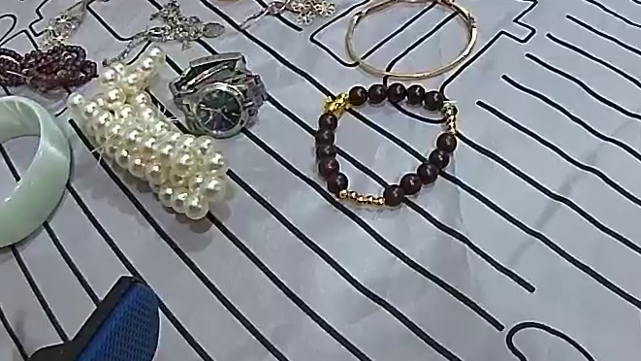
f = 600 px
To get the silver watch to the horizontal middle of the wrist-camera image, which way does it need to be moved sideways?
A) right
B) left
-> A
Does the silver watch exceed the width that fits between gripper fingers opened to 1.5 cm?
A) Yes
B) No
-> A
